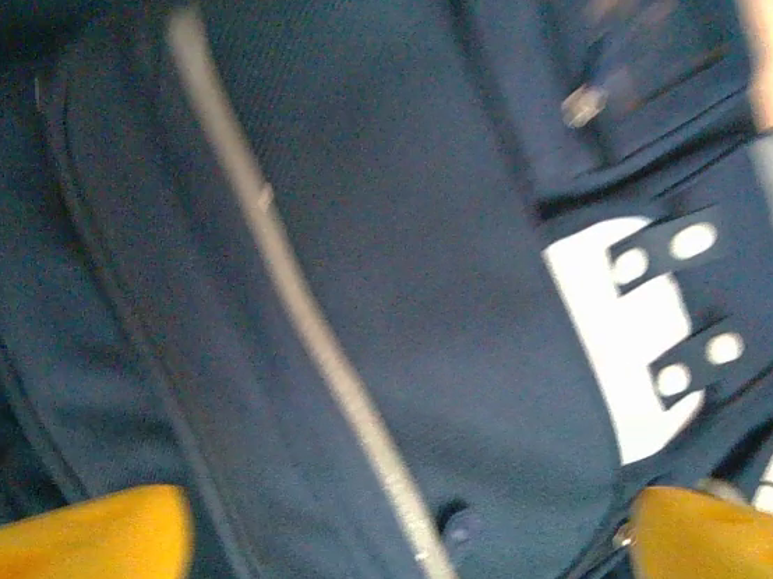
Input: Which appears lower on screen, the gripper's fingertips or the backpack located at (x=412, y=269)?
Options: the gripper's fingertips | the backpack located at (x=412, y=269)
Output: the gripper's fingertips
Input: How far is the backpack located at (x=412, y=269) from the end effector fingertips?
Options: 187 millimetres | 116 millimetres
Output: 116 millimetres
